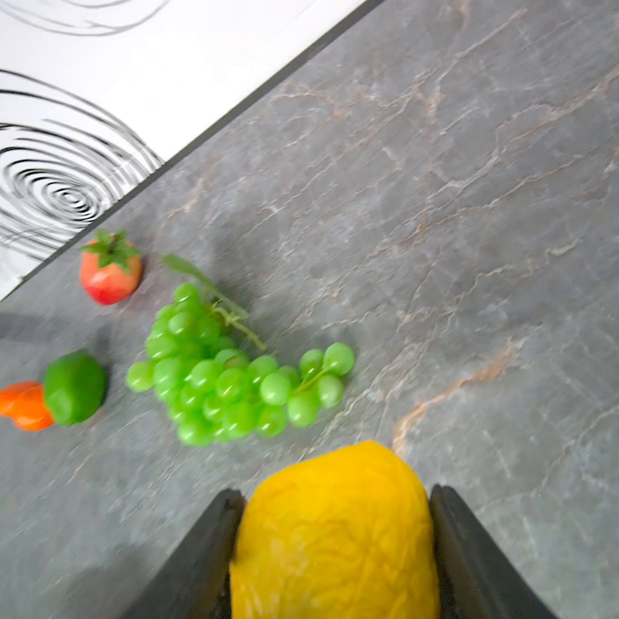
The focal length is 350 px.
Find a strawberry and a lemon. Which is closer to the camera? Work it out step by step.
Strawberry: pixel (109, 263), depth ≈ 32.7 cm
Lemon: pixel (336, 536), depth ≈ 6.9 cm
Compare the depths: 6.9 < 32.7
Answer: lemon
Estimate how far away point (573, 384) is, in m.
0.161
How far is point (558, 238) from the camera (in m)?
0.176
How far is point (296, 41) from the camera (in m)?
0.323
